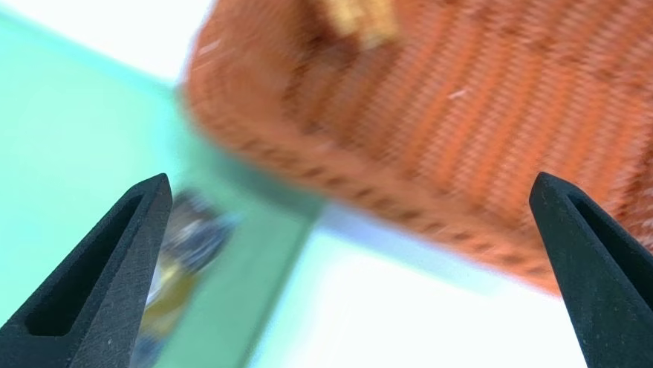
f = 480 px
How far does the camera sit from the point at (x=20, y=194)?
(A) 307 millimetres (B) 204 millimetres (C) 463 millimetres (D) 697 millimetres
A
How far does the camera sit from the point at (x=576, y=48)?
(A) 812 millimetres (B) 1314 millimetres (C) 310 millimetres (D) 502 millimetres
C
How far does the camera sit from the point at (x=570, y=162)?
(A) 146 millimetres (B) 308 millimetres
B
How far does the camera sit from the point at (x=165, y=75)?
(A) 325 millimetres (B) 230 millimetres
A
